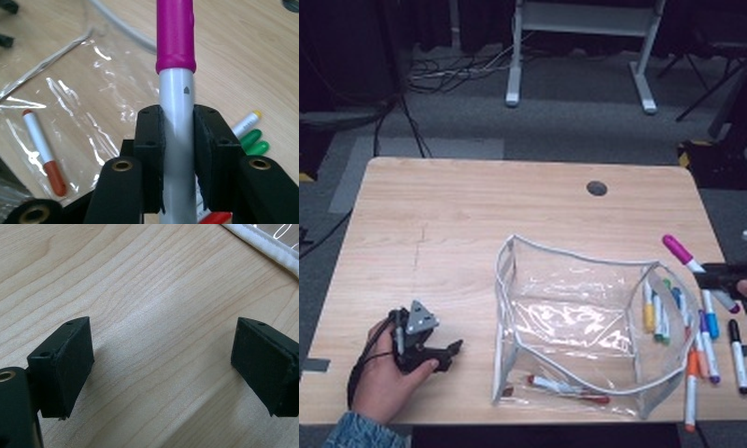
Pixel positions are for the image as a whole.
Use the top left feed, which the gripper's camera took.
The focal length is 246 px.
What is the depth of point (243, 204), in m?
0.070
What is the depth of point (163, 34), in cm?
11.6
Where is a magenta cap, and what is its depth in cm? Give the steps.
Pixel: (176, 24)
Edge pixels: (157, 23), (193, 23)
Size in pixels = 193 - 157 = 36 px
Actual size ≈ 1.8 cm
Distance = focal length * actual size / size in pixels = 246 * 1.8 / 36 = 12.3 cm
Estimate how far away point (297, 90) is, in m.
0.367
